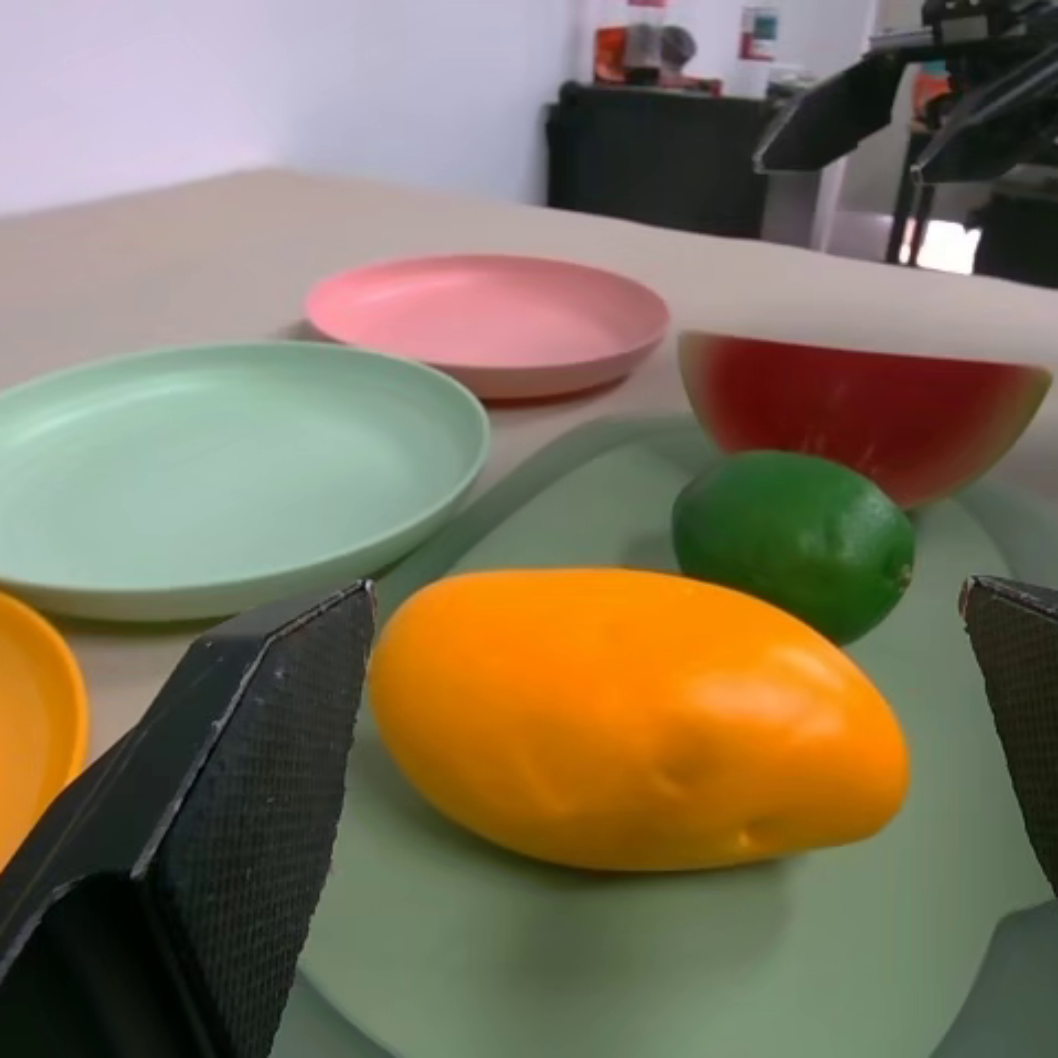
> Quick check: width of the mango @ <596, 717>?
about 2.4 inches
> Give an estimate of the overall length of the mango @ <596, 717>.
about 4.0 inches
> Need to know the nearer one: the pink plate or the tray @ <463, 948>.
the tray
